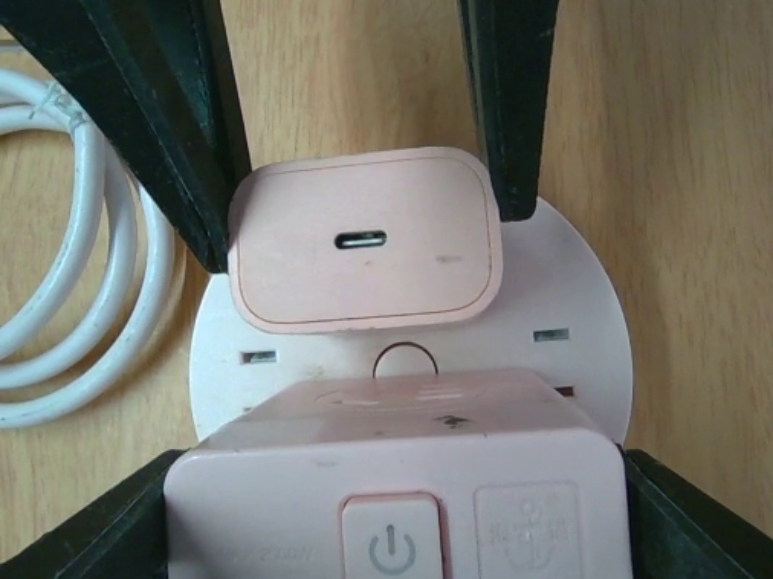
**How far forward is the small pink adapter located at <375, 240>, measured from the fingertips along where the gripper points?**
15 mm

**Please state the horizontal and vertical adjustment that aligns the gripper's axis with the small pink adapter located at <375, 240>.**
left by 4 mm; up by 35 mm

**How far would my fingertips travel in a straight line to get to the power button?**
23 mm

